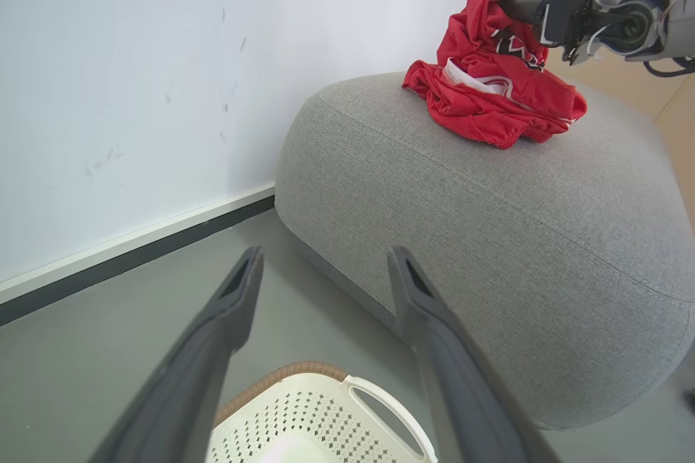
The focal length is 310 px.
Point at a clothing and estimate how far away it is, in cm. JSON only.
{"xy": [499, 100], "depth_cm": 32.7}
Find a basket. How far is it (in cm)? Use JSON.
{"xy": [298, 418], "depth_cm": 37.2}
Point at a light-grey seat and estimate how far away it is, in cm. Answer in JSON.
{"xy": [542, 227], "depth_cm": 30.6}
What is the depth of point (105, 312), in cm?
45.5
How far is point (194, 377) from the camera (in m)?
0.066
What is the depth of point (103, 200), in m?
0.420
